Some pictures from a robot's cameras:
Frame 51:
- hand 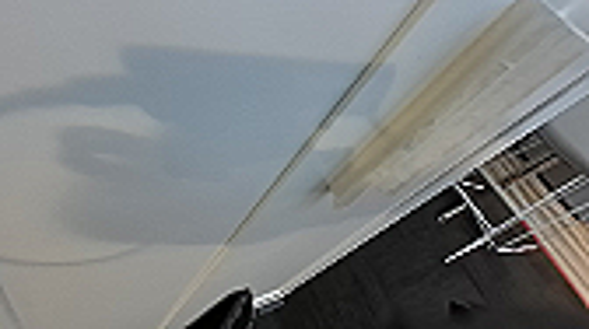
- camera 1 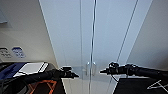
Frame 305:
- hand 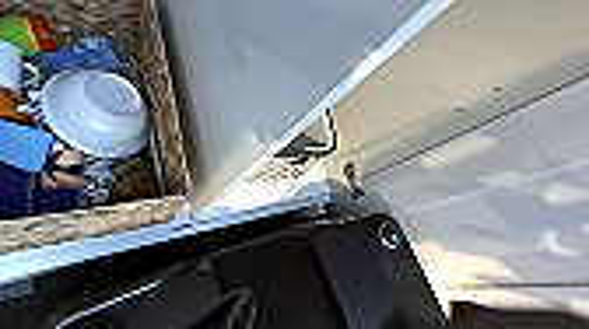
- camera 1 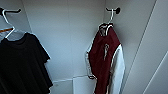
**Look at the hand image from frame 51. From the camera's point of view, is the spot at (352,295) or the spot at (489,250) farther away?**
spot at (489,250)

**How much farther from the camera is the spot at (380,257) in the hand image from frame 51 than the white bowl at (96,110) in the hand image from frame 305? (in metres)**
1.00

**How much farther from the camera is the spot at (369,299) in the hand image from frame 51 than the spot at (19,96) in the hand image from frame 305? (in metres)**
0.83

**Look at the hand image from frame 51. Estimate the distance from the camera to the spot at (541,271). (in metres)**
2.11

